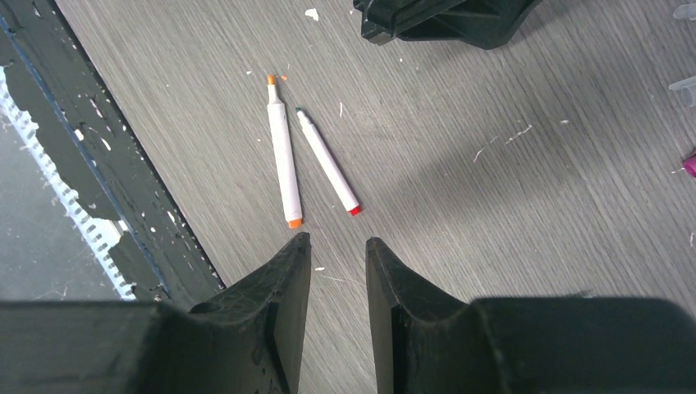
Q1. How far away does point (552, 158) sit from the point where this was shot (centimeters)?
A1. 21

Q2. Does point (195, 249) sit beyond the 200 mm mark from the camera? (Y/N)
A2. Y.

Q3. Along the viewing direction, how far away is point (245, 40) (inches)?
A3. 10

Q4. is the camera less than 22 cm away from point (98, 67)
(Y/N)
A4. N.

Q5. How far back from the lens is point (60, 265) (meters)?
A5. 0.39

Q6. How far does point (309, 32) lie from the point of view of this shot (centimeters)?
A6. 24

